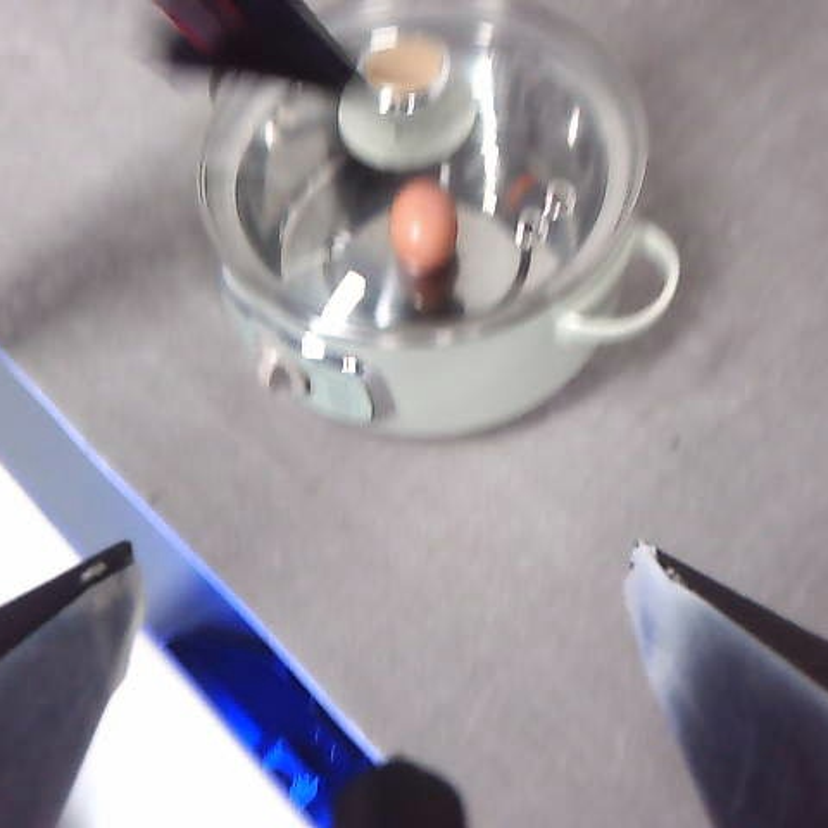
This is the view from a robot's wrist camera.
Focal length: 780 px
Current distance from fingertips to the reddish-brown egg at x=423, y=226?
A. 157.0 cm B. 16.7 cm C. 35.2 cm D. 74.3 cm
C. 35.2 cm
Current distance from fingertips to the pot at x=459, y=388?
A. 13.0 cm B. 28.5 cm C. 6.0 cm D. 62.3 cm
B. 28.5 cm
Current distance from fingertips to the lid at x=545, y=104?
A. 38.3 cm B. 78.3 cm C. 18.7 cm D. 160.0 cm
A. 38.3 cm
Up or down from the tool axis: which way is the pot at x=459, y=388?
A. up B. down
B. down
